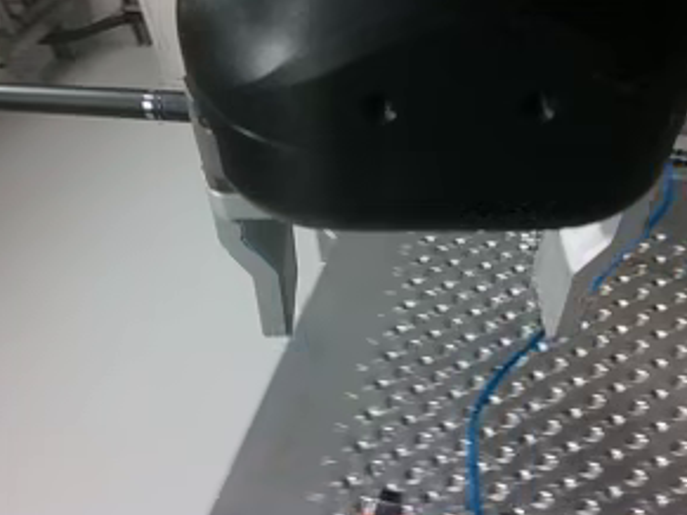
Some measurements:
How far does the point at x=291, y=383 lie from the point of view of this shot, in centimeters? 40 cm
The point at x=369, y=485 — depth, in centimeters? 35 cm
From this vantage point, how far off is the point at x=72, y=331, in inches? 58 in
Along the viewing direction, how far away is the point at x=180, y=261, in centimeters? 160 cm
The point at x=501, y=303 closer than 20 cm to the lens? no
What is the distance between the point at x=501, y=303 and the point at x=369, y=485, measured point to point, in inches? 5 in
